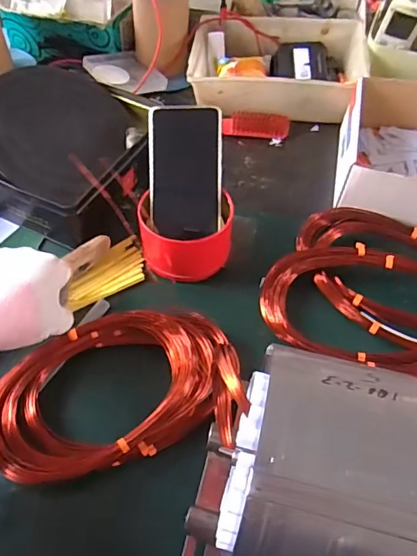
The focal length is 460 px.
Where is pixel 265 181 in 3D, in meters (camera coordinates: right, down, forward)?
(0.077, -0.130, 0.659)

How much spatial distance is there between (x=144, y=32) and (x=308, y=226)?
0.428 m

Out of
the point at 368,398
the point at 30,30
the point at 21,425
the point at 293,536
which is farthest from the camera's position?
the point at 30,30

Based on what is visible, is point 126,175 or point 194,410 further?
point 126,175

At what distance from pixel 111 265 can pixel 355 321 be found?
0.282 metres

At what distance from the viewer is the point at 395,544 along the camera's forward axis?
0.211 metres

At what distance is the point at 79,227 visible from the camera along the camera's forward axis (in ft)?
1.721

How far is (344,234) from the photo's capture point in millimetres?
566

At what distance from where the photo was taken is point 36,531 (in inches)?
15.49

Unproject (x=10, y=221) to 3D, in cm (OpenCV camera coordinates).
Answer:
(-25.3, -7.1, 58.1)

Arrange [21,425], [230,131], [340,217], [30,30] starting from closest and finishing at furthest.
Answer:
[21,425] → [340,217] → [230,131] → [30,30]

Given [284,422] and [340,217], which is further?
[340,217]

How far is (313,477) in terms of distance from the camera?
219 millimetres

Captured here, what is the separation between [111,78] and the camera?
0.731 metres

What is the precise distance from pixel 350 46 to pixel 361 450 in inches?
28.64

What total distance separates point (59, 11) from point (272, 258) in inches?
21.57

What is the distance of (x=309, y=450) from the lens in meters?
0.224

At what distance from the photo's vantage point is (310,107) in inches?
27.61

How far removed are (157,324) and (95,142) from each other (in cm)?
29.5

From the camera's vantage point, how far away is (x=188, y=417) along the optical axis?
0.418 metres

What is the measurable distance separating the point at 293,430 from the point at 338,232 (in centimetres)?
37.0

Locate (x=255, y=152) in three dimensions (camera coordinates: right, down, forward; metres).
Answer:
(0.065, -0.177, 0.693)
